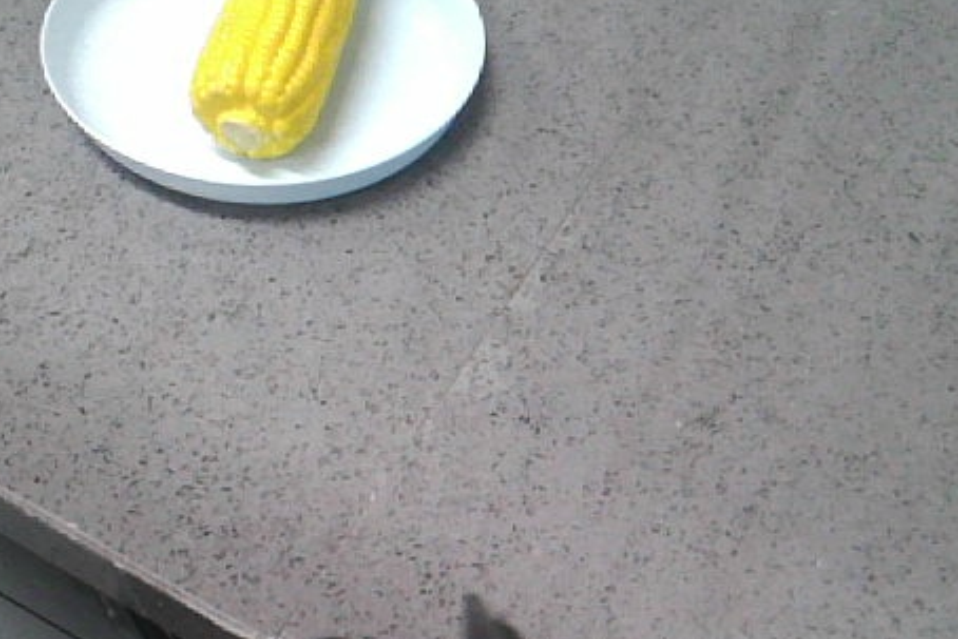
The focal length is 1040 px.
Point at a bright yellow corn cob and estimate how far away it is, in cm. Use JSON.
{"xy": [275, 41], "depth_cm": 39.5}
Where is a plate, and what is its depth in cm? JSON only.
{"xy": [131, 17], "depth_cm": 46.4}
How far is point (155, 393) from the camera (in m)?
0.360
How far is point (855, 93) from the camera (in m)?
0.468
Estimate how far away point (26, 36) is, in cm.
46.2
